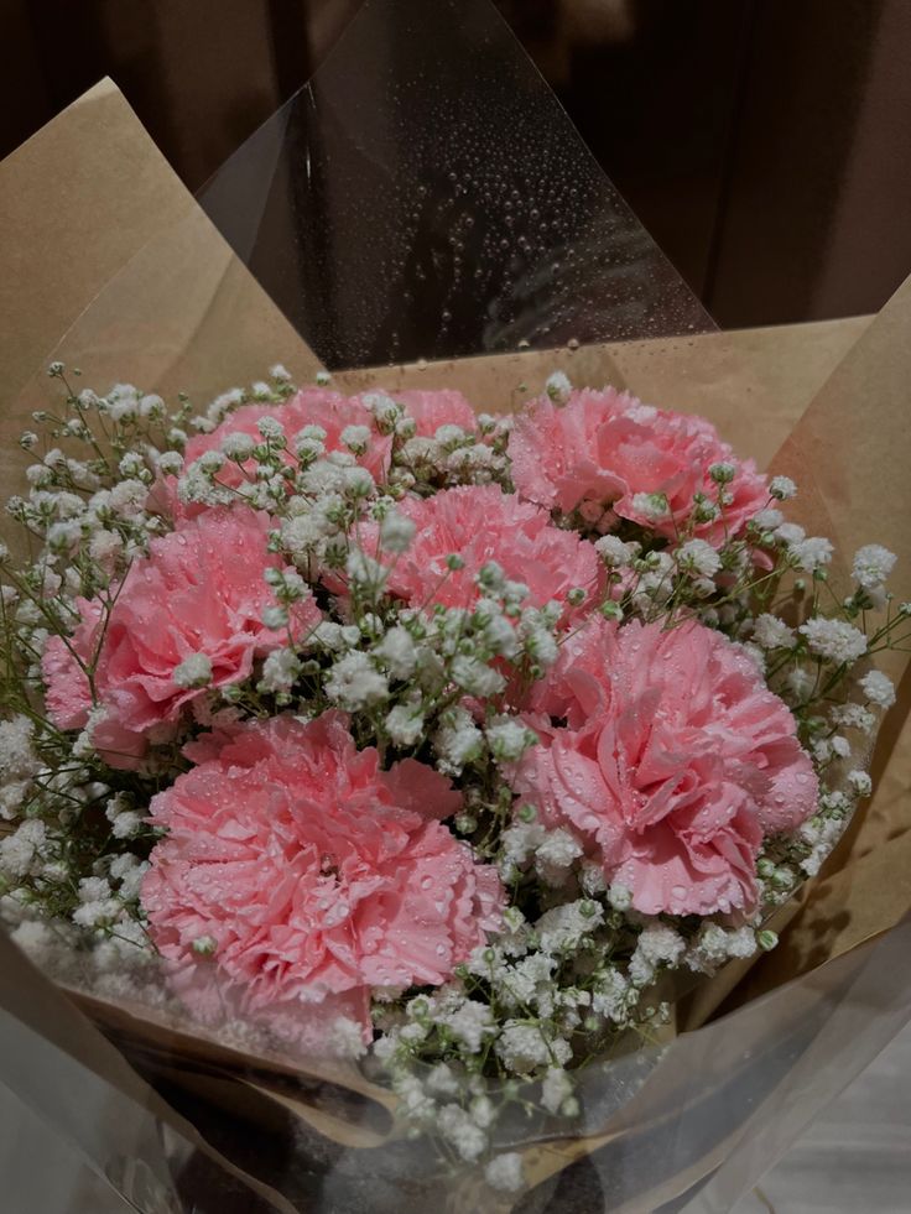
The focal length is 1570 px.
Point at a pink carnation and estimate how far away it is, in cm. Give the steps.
Location: (311, 873)
Endpoints: (155, 848), (501, 902)
Apparent span = √((501 - 155)² + (902 - 848)²) = 350 px
Actual span ≈ 7.0 cm
Depth = focal length × actual span / apparent span = 1570 × 7.0 / 350 = 31.4 cm
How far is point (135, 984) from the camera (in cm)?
30.1
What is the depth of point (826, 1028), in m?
0.320
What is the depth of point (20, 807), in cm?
35.9
